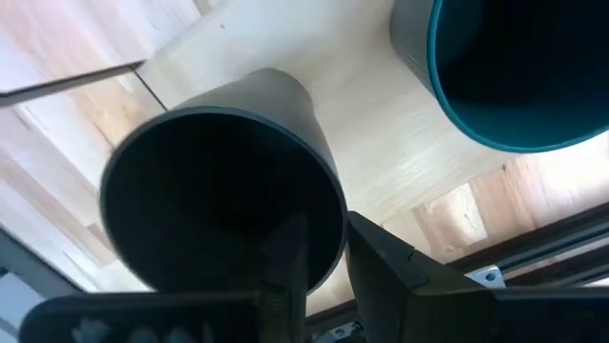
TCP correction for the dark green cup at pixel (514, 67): 9.3 cm right, 5.0 cm up.
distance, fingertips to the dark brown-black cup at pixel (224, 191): 7.7 cm.
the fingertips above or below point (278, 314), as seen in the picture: Above.
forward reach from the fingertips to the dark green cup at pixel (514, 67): 6.2 cm.
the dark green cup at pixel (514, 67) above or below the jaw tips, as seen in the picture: Above.
